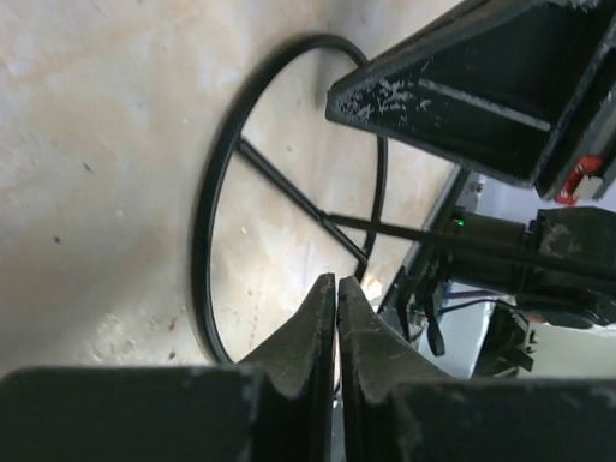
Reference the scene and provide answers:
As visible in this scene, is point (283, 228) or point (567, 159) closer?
point (567, 159)

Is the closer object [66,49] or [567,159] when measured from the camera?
[66,49]

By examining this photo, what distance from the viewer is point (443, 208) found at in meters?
0.39

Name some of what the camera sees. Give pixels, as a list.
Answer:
- wire ring (202, 227)

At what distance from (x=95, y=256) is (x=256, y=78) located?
0.07m

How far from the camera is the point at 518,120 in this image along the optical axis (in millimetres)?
157

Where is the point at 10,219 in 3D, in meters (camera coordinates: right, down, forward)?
(-0.058, -0.002, 0.093)

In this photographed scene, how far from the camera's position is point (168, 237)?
13.1 centimetres

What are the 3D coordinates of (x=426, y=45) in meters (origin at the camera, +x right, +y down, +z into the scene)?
(0.039, -0.061, 0.151)

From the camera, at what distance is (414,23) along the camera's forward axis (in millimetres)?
251

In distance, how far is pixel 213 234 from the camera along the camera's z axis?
0.15m

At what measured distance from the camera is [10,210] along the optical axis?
9.3 centimetres

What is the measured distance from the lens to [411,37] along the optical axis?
157 millimetres

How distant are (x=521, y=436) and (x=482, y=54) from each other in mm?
144

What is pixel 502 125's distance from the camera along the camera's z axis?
0.16 metres

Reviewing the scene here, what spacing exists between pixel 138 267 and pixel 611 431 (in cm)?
11.4

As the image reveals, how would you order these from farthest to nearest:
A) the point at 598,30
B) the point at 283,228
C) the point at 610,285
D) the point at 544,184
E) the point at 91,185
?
the point at 610,285
the point at 283,228
the point at 544,184
the point at 598,30
the point at 91,185

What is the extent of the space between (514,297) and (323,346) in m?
0.31
